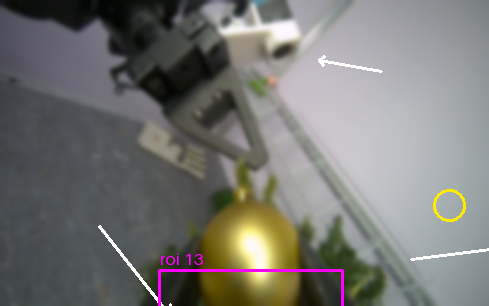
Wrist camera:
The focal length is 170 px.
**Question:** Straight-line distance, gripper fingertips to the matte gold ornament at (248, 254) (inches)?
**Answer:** Roughly 1.0 inches.

